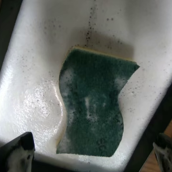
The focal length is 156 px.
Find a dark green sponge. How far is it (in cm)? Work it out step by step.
Position in the image: (93, 110)
Edge pixels: (63, 99), (121, 114)
Size in pixels = √((121 - 63)² + (114 - 99)²) = 60 px
True size ≈ 6.5 cm
Distance = focal length × true size / size in pixels = 156 × 6.5 / 60 = 16.9 cm
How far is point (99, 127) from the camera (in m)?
0.17
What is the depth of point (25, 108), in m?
0.18
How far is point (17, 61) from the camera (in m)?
0.16
